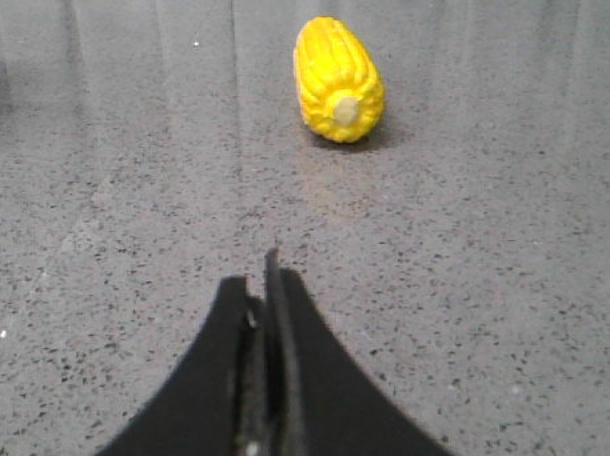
Is the corn seen at (338, 83) positioned less than 400 mm from the arm's fingertips? (Y/N)
Answer:
Y
